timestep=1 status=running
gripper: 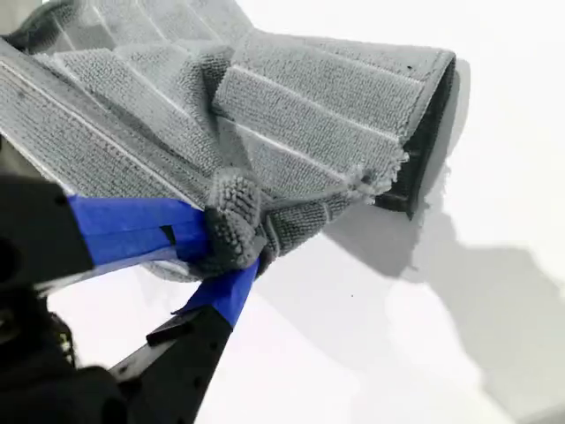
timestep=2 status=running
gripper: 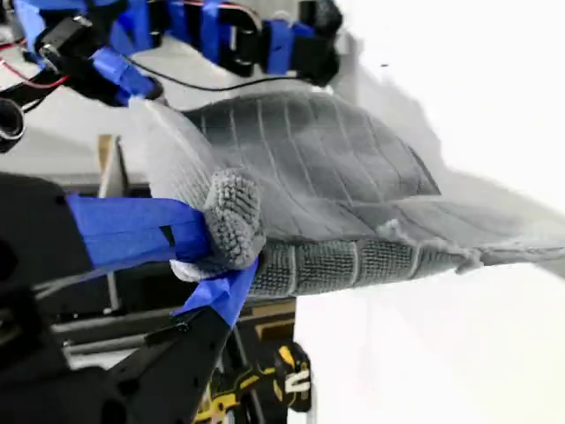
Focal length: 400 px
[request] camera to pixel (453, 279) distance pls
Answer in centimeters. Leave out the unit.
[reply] 38.0
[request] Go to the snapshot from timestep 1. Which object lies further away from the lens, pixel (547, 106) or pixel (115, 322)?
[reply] pixel (115, 322)
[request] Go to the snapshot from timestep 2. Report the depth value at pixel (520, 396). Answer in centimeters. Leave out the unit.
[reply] 31.1
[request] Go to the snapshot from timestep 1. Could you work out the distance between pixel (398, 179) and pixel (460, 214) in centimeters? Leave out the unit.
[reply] 3.5
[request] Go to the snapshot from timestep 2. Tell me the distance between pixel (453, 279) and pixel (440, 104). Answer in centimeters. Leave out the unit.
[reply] 16.2
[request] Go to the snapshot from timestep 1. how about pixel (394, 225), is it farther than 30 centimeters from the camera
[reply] No.
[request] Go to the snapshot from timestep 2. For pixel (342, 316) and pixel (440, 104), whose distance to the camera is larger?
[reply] pixel (342, 316)
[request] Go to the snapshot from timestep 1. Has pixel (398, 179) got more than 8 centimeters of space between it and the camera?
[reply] Yes.
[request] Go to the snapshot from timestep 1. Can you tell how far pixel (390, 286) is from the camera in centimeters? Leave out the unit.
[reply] 24.0
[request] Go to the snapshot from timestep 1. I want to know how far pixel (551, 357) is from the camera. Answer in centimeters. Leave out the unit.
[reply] 19.1
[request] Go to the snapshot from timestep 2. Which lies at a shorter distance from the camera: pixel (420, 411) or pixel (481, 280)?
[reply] pixel (481, 280)
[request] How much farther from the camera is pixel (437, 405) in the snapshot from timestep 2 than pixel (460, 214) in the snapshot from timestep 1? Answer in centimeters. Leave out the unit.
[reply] 20.9
